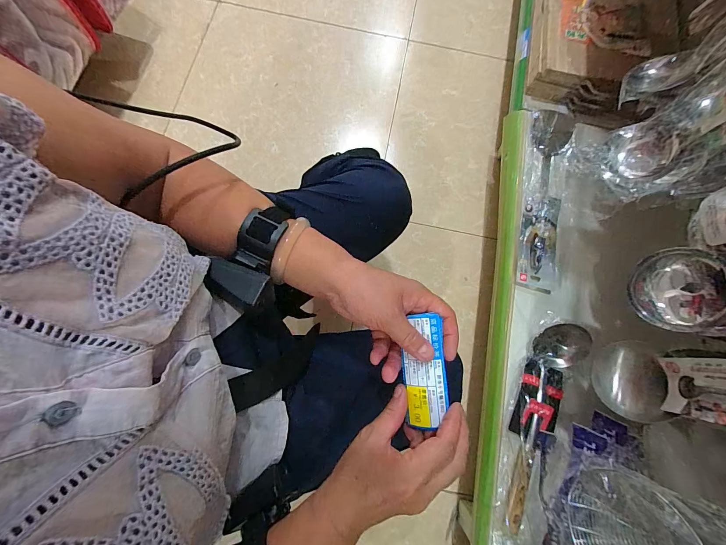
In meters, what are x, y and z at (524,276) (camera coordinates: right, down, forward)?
(0.312, 0.008, 0.605)

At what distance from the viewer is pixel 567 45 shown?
2.185 feet

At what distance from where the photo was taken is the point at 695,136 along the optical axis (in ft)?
1.22

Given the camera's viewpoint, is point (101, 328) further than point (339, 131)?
No

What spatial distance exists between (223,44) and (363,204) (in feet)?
2.85

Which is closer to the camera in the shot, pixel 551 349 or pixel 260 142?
pixel 551 349

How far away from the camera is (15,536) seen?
0.13 meters

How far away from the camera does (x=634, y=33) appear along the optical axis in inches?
27.01

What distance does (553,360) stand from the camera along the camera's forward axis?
22.46 inches

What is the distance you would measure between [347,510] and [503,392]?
0.43 metres

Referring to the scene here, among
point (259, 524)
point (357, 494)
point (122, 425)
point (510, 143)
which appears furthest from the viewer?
point (510, 143)

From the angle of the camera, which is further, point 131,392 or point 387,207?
point 387,207

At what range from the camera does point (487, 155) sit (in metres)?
0.88

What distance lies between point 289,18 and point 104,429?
117.8 cm

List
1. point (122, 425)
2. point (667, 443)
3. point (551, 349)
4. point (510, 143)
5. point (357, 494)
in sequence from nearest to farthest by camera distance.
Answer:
point (122, 425) → point (357, 494) → point (667, 443) → point (551, 349) → point (510, 143)

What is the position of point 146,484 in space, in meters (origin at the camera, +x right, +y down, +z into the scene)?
(-0.116, 0.114, 0.168)

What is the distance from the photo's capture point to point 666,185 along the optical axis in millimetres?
408

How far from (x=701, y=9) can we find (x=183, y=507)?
2.763 ft

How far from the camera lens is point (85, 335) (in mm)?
163

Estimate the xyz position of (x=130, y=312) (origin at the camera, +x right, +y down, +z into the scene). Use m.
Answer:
(-0.133, 0.023, 0.179)

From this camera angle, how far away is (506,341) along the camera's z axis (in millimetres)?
612

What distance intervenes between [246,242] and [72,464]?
180 mm

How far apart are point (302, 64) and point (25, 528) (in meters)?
1.06
